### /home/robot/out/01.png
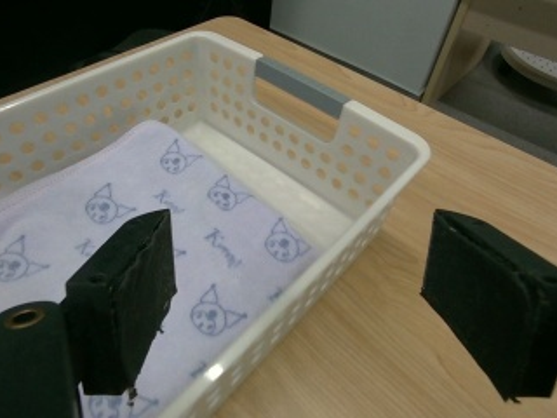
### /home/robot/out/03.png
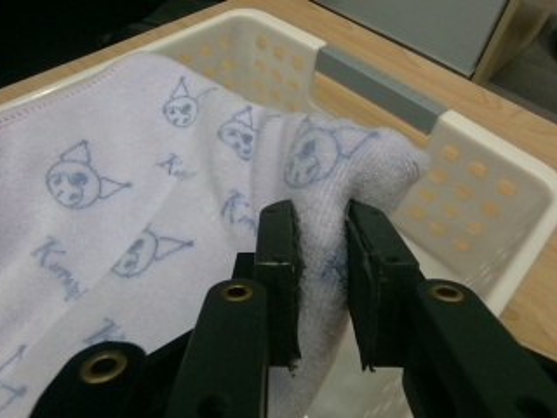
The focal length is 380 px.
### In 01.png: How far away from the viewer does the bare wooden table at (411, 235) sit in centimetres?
28.4 centimetres

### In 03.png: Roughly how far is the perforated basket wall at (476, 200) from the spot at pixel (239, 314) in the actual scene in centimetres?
16.3 centimetres

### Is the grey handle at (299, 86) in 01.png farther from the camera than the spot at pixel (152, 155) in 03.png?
yes

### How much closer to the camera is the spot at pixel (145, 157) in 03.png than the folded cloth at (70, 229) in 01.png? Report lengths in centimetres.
7.5 centimetres

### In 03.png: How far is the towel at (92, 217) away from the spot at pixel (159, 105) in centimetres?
5.9 centimetres

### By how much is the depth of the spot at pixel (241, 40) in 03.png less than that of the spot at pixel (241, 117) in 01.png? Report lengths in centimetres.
7.4 centimetres

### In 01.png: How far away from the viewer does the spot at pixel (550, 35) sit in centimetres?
106.1 centimetres

